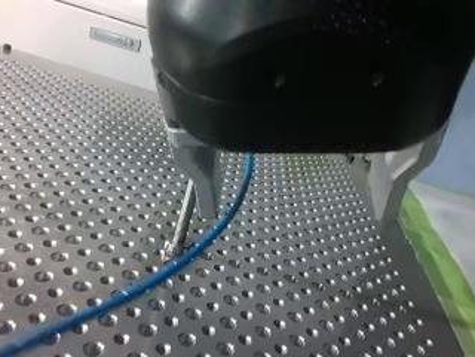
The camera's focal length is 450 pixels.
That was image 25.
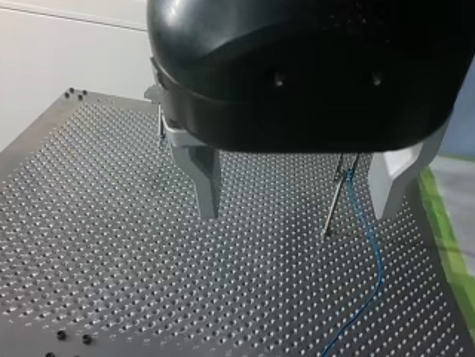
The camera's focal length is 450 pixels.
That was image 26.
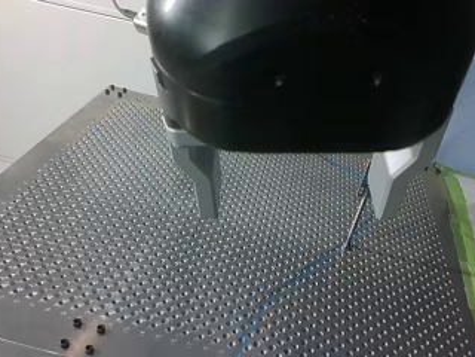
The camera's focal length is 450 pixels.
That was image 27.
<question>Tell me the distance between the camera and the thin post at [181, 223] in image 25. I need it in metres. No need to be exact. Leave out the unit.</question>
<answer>0.29</answer>
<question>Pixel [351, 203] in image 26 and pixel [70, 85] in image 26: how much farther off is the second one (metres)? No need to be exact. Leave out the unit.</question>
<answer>0.74</answer>
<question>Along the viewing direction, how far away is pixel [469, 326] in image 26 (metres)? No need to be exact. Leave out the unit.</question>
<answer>0.63</answer>
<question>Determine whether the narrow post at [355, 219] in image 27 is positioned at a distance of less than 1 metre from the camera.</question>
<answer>Yes.</answer>
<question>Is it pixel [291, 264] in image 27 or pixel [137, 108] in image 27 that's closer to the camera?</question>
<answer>pixel [291, 264] in image 27</answer>
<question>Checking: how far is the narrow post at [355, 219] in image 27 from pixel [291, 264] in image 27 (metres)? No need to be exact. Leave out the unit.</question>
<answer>0.13</answer>
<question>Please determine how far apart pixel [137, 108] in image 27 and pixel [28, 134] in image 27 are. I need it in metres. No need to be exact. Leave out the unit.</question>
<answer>0.97</answer>
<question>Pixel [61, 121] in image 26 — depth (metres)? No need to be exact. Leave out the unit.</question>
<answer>0.96</answer>
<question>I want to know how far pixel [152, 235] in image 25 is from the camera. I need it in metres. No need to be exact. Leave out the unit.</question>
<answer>0.31</answer>
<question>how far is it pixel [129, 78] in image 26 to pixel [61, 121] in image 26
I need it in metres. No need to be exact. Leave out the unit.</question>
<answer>0.63</answer>
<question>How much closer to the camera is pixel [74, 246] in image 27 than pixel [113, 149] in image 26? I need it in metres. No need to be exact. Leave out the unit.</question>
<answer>0.23</answer>
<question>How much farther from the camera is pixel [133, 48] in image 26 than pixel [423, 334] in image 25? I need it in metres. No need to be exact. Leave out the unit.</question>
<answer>1.21</answer>
